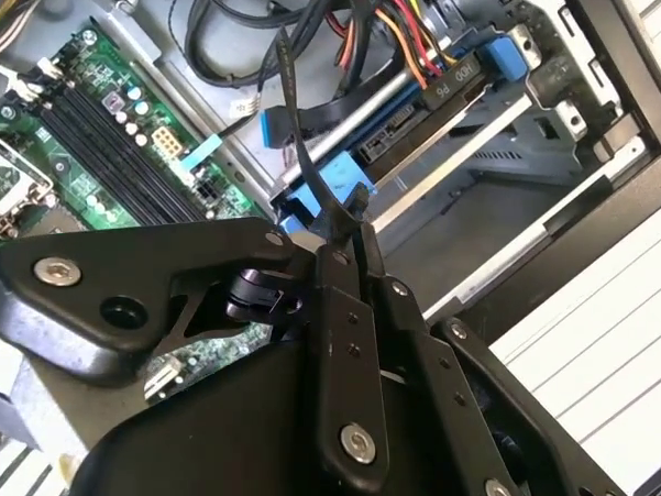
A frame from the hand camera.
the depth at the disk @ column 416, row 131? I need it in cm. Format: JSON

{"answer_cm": 17.4}

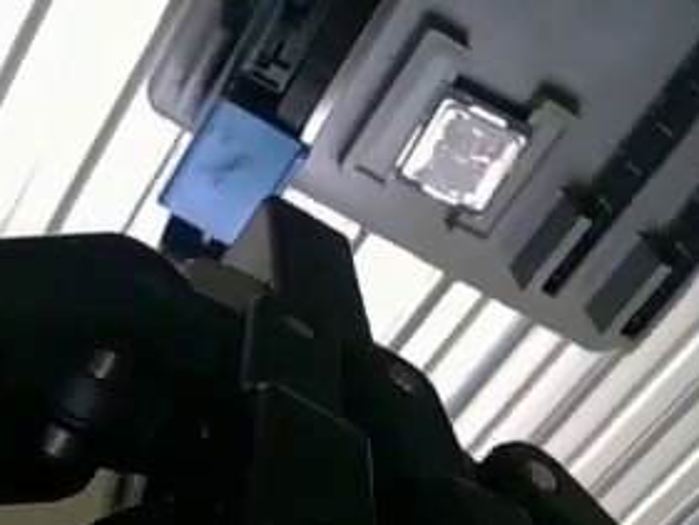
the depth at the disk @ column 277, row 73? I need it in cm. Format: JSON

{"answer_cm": 19.0}

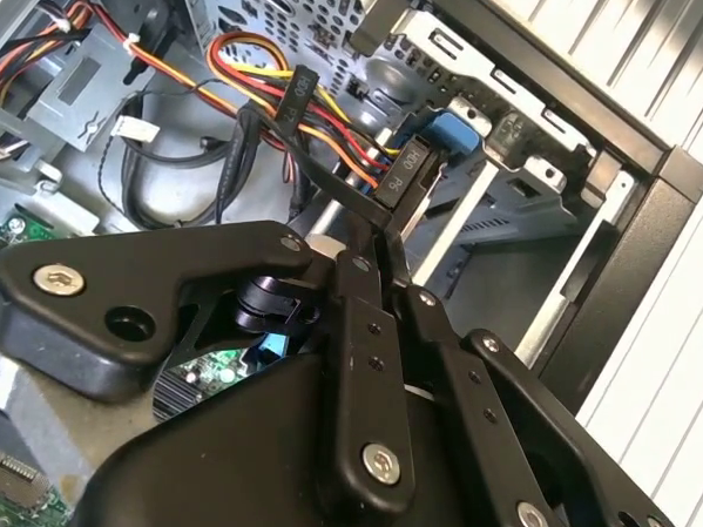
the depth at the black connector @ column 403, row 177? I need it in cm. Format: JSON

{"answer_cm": 15.7}

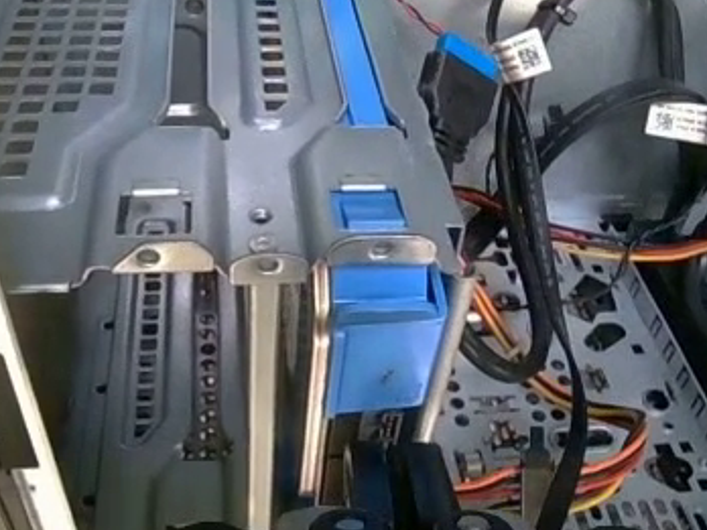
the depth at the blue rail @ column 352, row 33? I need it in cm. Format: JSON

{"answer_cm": 18.9}

